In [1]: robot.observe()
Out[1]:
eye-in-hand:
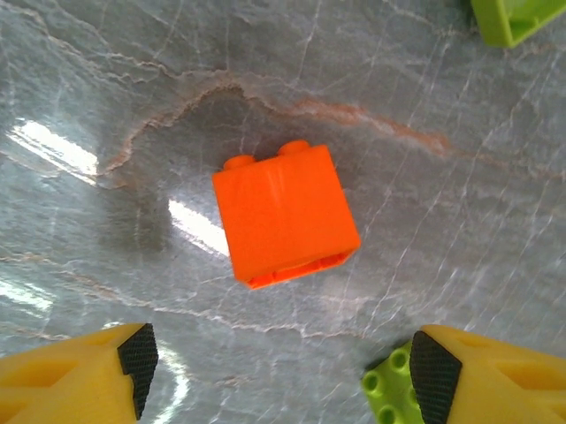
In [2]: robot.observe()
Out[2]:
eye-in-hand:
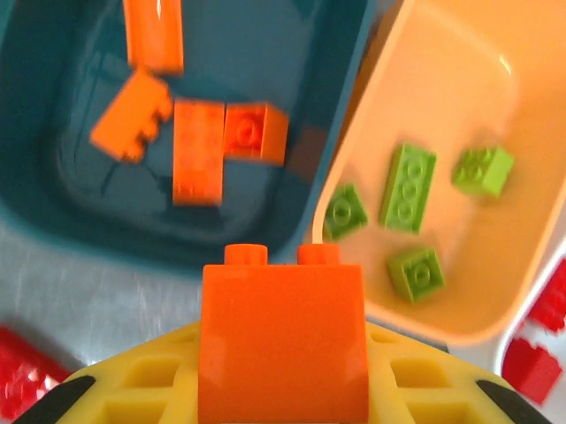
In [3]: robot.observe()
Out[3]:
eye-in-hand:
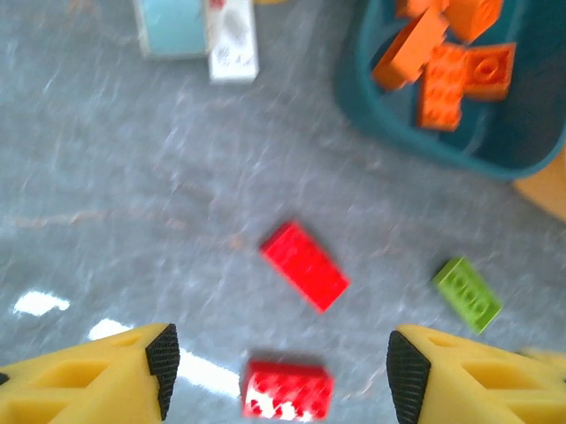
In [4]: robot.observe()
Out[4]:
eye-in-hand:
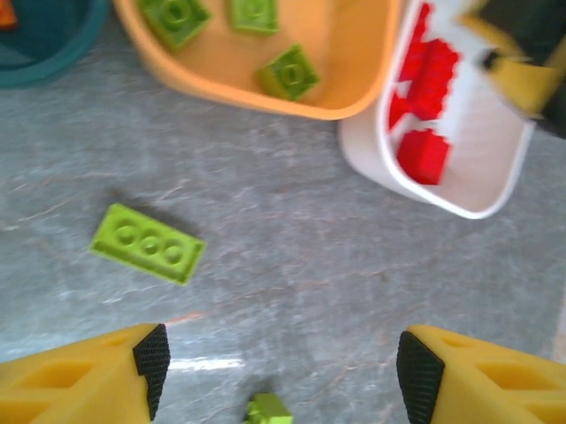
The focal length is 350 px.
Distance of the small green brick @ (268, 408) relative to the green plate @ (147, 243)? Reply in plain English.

Close to 0.157 m.

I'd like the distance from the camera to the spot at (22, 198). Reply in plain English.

Somewhere near 0.197 m.

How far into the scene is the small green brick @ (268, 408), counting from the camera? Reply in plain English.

It's 0.264 m away.

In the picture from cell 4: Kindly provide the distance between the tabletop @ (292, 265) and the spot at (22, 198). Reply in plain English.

Roughly 0.187 m.

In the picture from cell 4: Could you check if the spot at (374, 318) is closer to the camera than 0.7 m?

yep

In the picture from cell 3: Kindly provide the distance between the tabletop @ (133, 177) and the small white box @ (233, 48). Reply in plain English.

~0.107 m

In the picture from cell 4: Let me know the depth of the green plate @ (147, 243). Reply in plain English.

Looks like 0.221 m.

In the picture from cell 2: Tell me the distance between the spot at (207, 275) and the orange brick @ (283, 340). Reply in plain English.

Roughly 0.019 m.

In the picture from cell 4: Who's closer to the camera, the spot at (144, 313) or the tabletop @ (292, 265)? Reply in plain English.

The closer one is the spot at (144, 313).

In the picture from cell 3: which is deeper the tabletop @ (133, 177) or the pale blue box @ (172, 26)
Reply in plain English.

The more distant is the tabletop.

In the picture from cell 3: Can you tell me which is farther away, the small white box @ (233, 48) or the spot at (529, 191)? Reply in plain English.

The farther one is the spot at (529, 191).

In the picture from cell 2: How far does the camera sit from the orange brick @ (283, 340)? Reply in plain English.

The camera is 0.064 m from the orange brick @ (283, 340).

